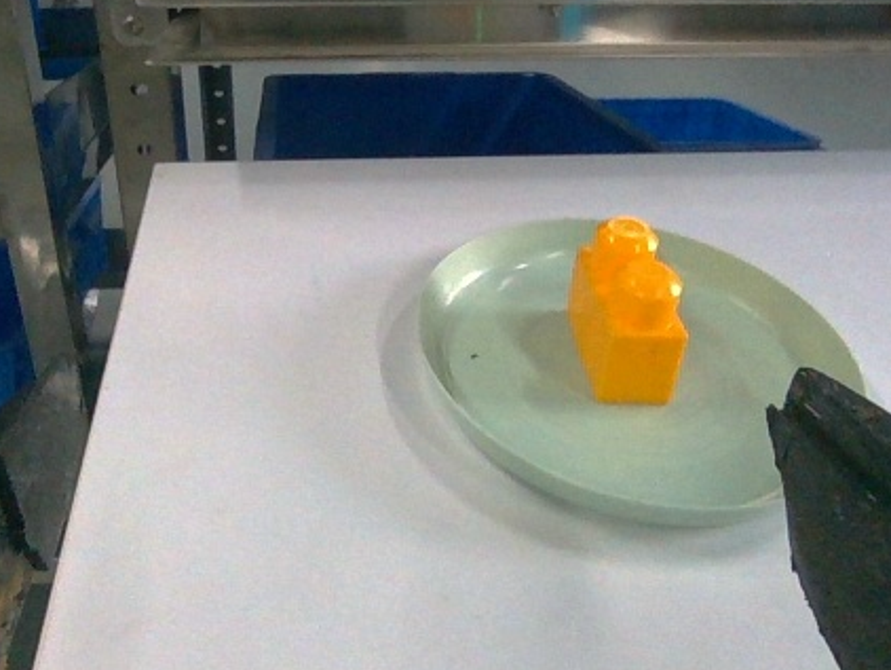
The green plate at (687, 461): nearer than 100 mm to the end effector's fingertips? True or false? False
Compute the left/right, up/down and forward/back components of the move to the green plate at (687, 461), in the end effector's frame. 121 mm right / 174 mm down / 157 mm forward
